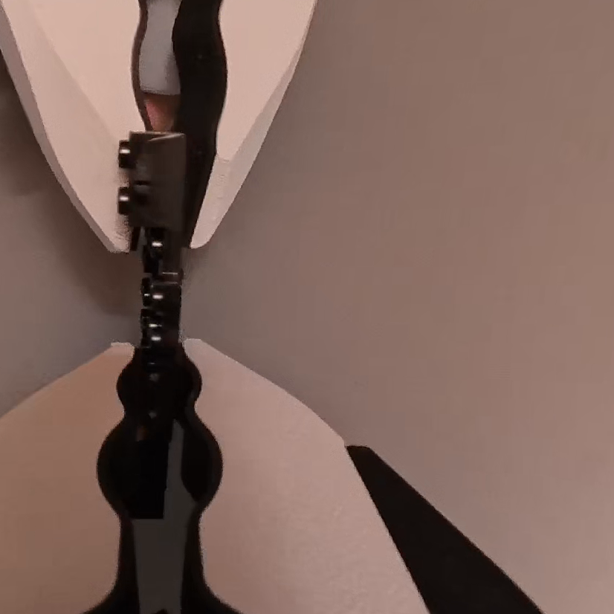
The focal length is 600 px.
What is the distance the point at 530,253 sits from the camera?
0.580 ft

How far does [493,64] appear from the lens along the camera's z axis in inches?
7.82

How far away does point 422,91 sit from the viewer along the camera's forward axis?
0.657 ft

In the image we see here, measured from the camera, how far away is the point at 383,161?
0.639ft

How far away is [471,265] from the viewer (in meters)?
0.178

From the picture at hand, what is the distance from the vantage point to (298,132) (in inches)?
8.03
